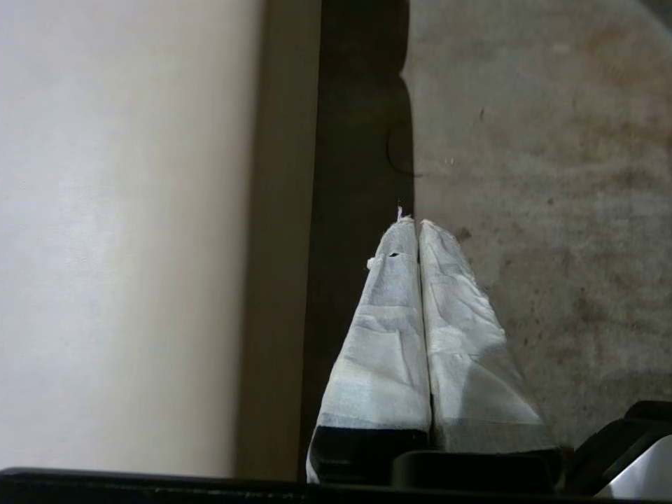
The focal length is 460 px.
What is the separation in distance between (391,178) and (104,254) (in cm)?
51.3

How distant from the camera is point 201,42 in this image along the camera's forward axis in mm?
257

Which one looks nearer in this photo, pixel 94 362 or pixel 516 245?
pixel 94 362

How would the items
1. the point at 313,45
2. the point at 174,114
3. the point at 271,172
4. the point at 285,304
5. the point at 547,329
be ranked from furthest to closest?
the point at 547,329, the point at 313,45, the point at 285,304, the point at 271,172, the point at 174,114

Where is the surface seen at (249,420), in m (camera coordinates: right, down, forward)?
(-0.045, 0.090, 0.243)

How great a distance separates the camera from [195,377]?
22.0cm

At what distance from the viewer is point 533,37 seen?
0.71 meters

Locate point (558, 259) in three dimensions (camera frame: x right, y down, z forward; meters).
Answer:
(0.324, 0.011, 0.634)

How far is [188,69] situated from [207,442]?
0.19m

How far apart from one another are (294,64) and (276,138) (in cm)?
10.0

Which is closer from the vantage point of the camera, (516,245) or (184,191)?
(184,191)

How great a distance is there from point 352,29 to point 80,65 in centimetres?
58.8

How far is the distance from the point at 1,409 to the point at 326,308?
1.526 ft

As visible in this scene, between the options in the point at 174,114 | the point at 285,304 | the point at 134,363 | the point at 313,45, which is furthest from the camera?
the point at 313,45

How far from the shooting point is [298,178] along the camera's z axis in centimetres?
41.1

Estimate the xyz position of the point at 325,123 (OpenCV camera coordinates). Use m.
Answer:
(-0.016, -0.201, 0.721)

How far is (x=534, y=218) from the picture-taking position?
0.65 meters

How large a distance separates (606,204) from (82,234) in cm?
66.9

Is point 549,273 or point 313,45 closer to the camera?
point 313,45

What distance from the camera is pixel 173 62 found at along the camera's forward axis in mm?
253

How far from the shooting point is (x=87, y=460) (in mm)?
210

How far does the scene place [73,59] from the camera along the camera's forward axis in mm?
255

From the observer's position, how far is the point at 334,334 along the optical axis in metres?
0.65
